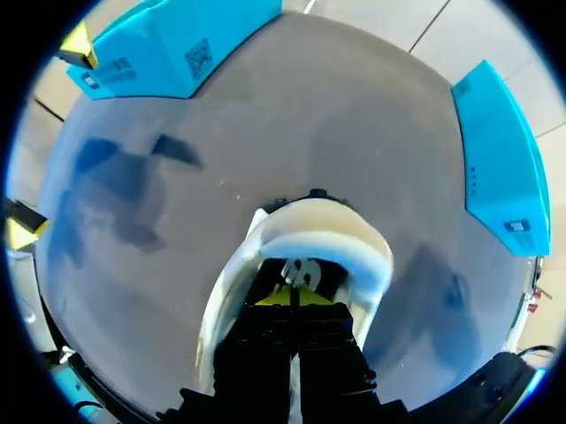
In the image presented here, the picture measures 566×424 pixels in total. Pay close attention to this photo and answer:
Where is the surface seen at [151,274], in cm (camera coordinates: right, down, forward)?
(-15.4, 6.1, 14.8)

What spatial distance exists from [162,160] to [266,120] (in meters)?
0.123

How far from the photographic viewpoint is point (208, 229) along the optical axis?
0.159 metres

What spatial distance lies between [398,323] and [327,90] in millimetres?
292

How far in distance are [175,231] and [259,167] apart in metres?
0.105

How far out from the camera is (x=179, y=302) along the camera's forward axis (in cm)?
14.9

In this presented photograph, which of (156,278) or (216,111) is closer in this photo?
(156,278)

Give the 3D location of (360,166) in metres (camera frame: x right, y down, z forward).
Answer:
(0.067, -0.052, 0.179)

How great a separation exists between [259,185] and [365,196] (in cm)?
10.4

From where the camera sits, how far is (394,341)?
16.7cm

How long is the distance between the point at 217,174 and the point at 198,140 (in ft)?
0.157

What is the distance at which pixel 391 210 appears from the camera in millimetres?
179

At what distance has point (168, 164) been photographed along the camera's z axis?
160 millimetres

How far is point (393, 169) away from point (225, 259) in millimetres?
199

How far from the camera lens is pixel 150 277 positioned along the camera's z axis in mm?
148

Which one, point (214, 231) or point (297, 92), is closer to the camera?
point (214, 231)

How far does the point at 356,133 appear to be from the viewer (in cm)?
18.3

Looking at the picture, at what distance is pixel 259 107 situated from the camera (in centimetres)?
17.5

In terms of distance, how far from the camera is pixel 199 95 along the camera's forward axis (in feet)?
0.559

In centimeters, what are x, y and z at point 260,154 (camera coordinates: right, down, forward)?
(-3.4, -6.1, 17.0)
